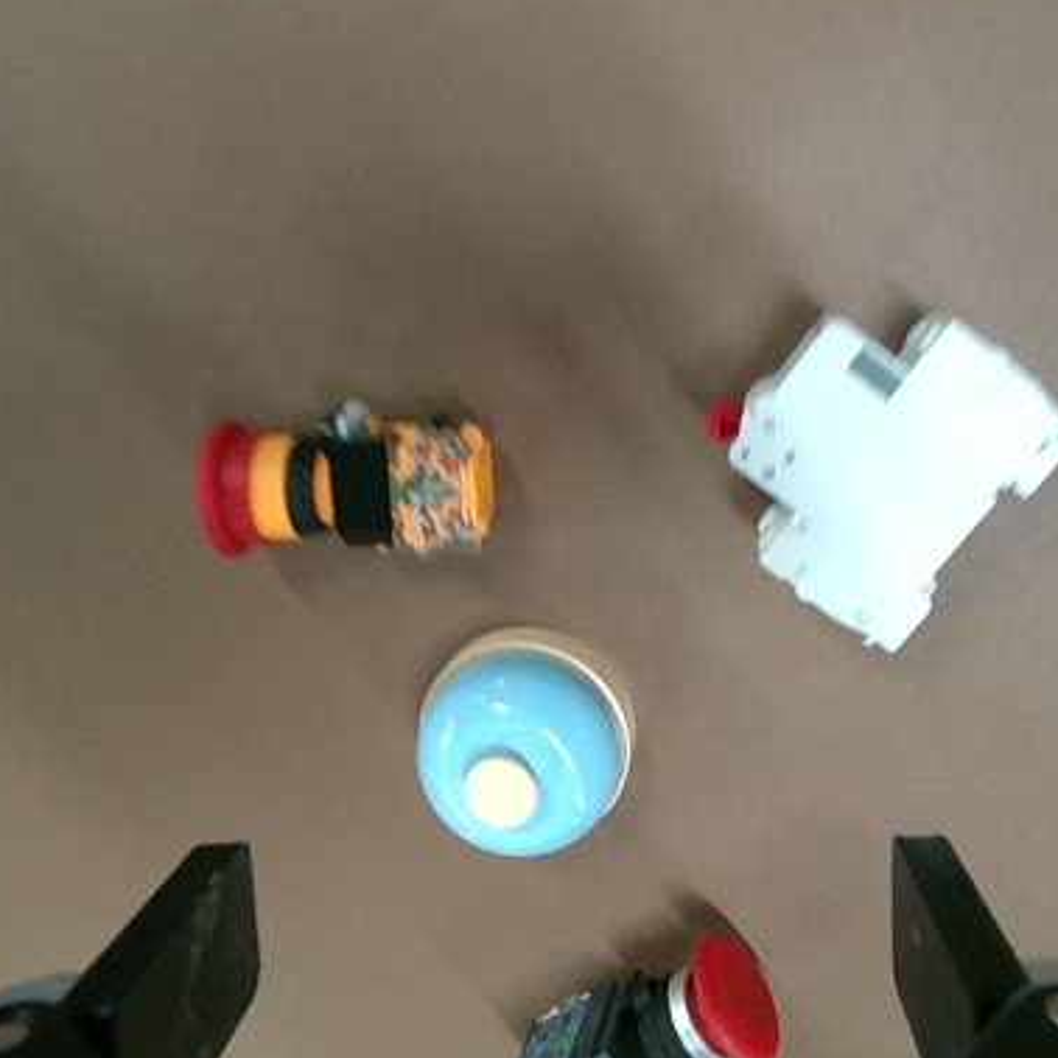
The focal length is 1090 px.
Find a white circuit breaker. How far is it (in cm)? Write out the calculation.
Pixel: (883, 452)
Edges: (775, 576), (981, 339)
Size in pixels = √((981 − 775)² + (576 − 339)²) = 314 px
Real size ≈ 7.7 cm
Depth = focal length × real size / size in pixels = 1090 × 7.7 / 314 = 26.7 cm
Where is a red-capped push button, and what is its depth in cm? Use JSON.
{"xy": [729, 989], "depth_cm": 31.1}
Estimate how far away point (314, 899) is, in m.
0.349
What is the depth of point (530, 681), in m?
0.298
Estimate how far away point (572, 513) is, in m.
0.316
